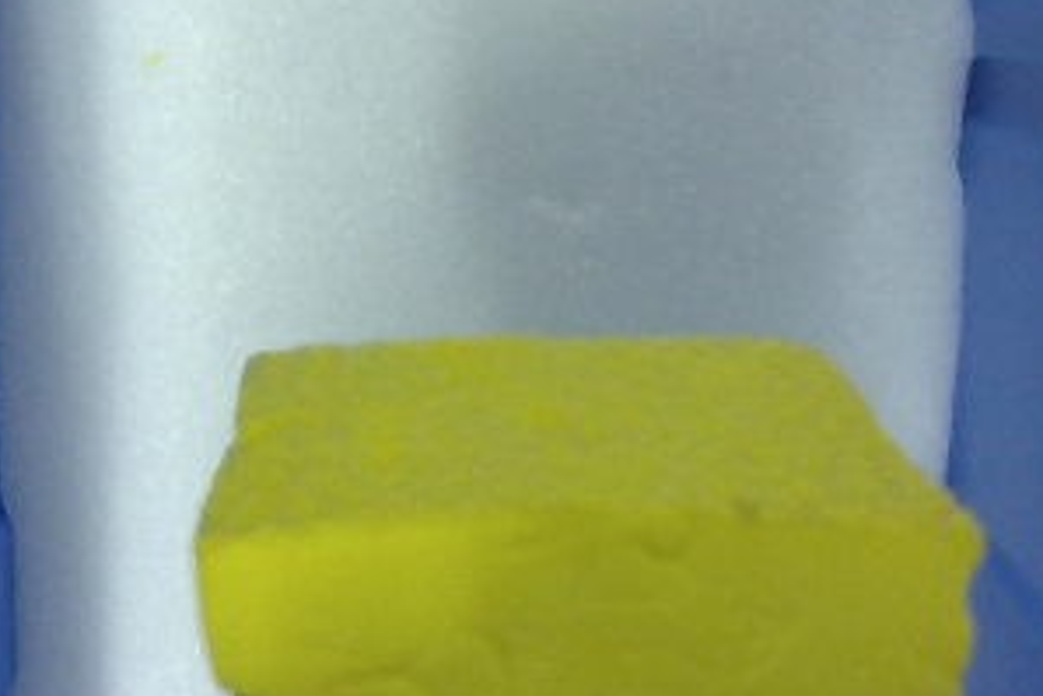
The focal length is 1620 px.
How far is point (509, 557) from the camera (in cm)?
12.2
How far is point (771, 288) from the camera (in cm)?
29.5
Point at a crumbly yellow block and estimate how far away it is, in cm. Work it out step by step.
Position in the image: (593, 624)
Edges: (215, 664), (964, 664)
Size in pixels = 964 - 215 = 749 px
True size: about 5.7 cm
Depth = focal length * true size / size in pixels = 1620 * 5.7 / 749 = 12.3 cm
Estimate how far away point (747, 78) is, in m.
0.292
